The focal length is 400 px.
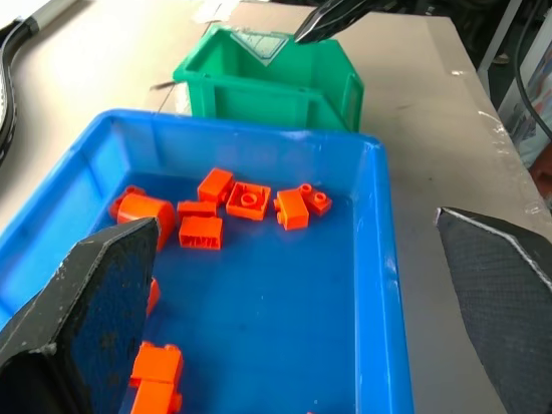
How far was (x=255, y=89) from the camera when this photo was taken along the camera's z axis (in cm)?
32.3

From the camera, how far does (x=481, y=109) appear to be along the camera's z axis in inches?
18.02

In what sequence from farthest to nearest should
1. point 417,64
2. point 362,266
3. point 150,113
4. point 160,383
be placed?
1. point 417,64
2. point 150,113
3. point 362,266
4. point 160,383

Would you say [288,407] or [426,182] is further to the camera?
[426,182]

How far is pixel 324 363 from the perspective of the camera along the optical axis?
0.24m

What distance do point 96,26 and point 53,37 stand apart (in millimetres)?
64

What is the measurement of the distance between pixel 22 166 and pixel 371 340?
33.0 cm

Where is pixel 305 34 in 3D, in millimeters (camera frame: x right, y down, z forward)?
(25, -145, 332)

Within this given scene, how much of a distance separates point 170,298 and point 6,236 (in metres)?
0.10

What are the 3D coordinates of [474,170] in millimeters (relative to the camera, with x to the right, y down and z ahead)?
(188, -34, 379)

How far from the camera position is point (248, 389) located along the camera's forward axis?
22.3 centimetres

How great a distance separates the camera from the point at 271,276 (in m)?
0.28

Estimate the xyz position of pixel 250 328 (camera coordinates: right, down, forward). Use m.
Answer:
(-0.016, 0.077, 0.250)

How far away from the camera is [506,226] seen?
79mm

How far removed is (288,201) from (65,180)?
0.16 meters

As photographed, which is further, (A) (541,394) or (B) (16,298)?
(B) (16,298)

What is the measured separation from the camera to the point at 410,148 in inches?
15.60

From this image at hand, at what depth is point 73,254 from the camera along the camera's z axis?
2.80 inches

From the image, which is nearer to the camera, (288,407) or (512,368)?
(512,368)

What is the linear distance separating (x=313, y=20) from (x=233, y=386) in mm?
285

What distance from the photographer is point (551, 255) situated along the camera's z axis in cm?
6.9

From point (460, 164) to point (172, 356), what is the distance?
1.029ft

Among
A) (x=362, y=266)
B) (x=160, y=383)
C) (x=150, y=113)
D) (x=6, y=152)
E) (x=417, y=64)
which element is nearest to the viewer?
(x=160, y=383)
